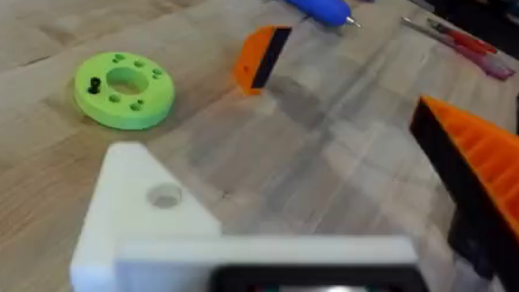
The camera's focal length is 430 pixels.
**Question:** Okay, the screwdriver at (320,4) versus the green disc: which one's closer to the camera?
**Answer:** The green disc.

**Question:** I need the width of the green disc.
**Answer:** 8.6 centimetres.

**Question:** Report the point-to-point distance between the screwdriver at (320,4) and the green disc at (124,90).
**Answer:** 36.3 centimetres.

